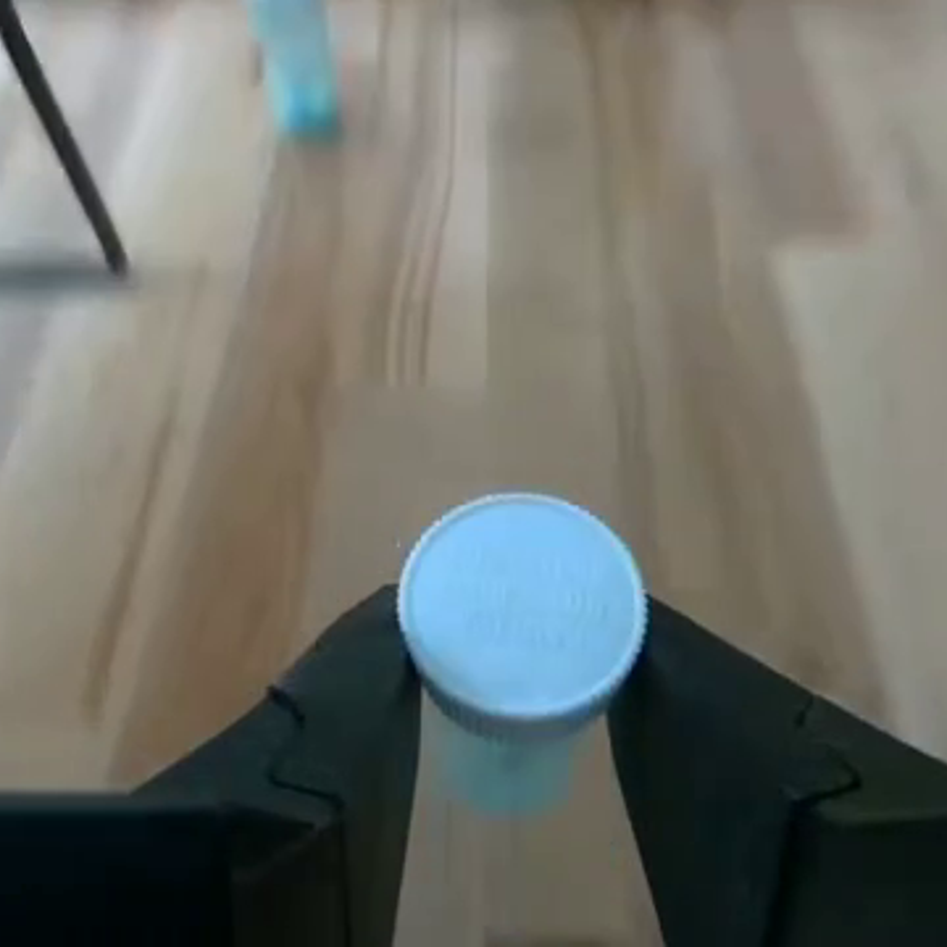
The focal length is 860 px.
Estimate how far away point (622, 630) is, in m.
0.089
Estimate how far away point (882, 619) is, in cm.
19.5
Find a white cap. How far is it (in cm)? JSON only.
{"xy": [522, 603], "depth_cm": 9.1}
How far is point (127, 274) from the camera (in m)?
0.277
